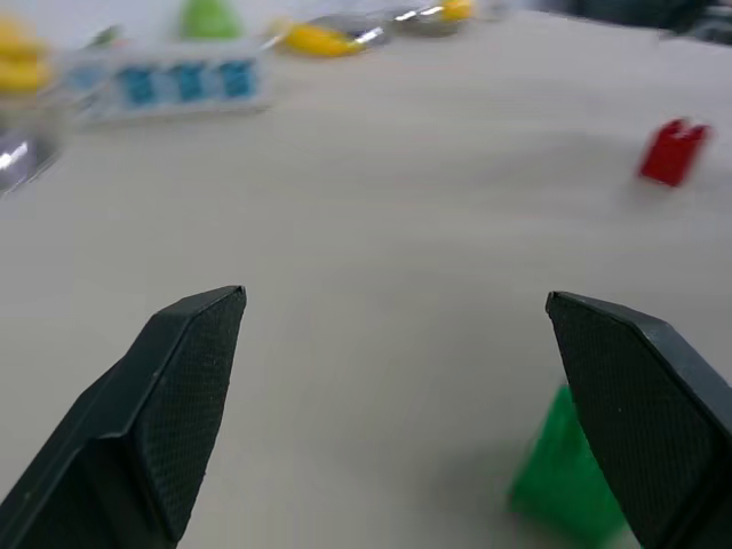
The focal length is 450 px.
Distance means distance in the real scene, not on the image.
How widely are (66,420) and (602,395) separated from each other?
84 mm

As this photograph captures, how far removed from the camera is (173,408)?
0.065m

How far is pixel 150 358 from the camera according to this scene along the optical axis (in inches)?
2.59

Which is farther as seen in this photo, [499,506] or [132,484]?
[499,506]

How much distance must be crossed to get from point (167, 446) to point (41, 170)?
1.147 feet

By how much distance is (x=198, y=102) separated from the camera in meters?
0.410

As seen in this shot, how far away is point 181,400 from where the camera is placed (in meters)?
0.067

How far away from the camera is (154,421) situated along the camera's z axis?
0.061m

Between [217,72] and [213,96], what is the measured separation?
0.021m

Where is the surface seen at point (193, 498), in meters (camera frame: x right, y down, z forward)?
(-0.028, 0.036, 0.072)

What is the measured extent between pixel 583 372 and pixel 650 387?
19mm

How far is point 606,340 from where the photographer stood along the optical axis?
0.262ft

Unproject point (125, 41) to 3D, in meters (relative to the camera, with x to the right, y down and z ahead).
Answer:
(-0.296, -0.289, 0.547)

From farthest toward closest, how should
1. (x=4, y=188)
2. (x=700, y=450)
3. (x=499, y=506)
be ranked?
(x=4, y=188), (x=499, y=506), (x=700, y=450)

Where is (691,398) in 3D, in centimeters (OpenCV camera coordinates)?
(4.5, 1.7, 6.1)

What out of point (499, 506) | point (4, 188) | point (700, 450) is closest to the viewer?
point (700, 450)

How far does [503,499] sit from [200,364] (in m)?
0.115

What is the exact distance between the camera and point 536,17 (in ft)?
2.639

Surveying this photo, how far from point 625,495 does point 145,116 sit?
454mm

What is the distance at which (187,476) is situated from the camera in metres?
0.069

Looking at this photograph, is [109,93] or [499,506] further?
[109,93]

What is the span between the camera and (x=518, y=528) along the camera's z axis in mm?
137

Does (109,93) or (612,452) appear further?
(109,93)
